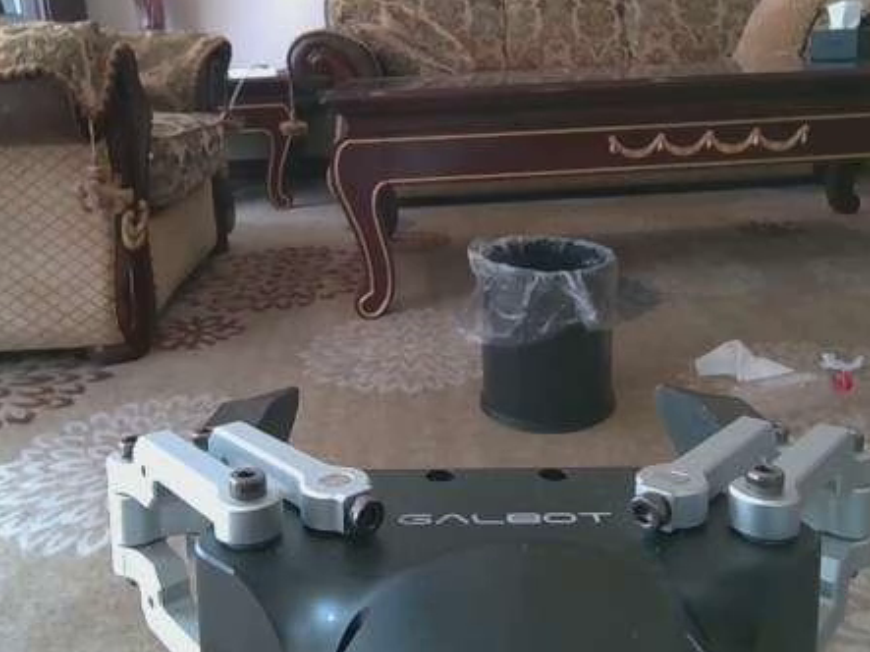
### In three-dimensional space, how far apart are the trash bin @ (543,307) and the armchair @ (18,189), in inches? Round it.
39in

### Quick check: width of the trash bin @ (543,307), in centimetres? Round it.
22cm

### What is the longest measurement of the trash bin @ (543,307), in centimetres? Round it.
33cm

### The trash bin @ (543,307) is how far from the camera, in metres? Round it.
1.18m

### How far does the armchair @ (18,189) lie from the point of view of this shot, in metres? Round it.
1.45m

